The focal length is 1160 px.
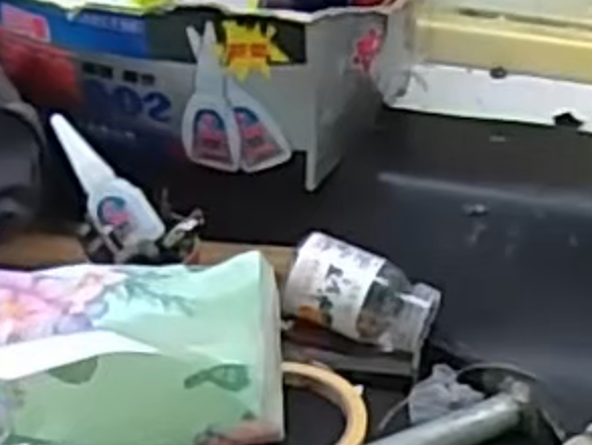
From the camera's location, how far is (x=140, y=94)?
697 millimetres

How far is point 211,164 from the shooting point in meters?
0.709

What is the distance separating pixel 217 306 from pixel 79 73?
0.660 ft

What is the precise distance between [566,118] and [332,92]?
0.206 meters

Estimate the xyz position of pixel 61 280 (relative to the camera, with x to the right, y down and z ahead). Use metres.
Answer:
(-0.115, 0.029, 0.593)

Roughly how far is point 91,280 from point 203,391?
0.081 metres

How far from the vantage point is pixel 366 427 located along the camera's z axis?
0.628m

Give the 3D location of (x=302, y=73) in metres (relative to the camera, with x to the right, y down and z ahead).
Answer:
(0.004, -0.086, 0.672)

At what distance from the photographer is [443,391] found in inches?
25.68

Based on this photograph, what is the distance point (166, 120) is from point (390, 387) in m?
0.207

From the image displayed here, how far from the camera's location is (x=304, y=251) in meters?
0.671

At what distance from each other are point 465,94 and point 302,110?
199mm

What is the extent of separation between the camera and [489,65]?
2.869ft

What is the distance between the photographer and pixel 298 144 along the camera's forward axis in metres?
0.693

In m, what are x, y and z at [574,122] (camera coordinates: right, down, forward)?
(0.196, -0.070, 0.803)

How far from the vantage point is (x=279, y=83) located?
67.5 cm

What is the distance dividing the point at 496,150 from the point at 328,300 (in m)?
0.183

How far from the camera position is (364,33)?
0.691 meters
